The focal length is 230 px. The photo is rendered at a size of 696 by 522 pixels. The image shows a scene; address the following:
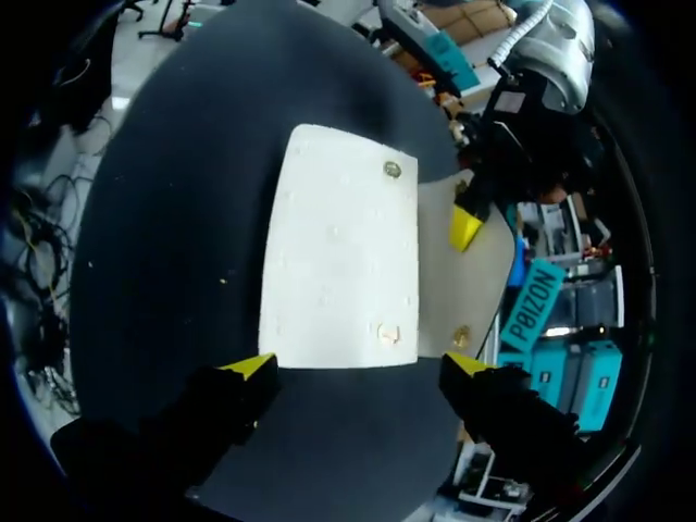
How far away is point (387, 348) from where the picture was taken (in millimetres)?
174

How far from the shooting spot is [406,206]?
0.663ft

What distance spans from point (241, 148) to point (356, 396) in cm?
30.0

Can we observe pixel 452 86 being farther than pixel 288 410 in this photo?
Yes

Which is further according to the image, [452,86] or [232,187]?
[452,86]

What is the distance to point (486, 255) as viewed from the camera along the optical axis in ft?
0.58

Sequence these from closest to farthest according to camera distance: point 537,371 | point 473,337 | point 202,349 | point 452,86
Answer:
point 202,349 < point 473,337 < point 537,371 < point 452,86

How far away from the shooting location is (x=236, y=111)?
173 mm

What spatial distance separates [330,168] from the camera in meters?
0.18

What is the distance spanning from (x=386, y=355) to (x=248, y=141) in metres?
0.24

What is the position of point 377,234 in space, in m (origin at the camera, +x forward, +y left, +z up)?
(0.185, -0.014, 0.029)

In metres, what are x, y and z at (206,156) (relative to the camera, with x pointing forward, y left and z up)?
(0.155, 0.139, 0.103)

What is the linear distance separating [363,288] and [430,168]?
1.300 feet

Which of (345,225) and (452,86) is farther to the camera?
(452,86)

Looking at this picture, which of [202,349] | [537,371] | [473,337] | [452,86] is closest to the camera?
[202,349]

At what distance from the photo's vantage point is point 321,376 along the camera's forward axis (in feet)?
0.72

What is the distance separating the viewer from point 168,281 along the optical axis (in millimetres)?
132

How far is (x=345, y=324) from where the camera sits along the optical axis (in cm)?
16.4

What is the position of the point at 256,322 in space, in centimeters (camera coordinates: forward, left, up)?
(18.2, 9.0, -4.5)

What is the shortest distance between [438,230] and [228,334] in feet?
0.72

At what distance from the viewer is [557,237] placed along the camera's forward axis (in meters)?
1.86

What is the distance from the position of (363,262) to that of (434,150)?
0.46 metres

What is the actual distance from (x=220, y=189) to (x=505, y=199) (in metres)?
0.26
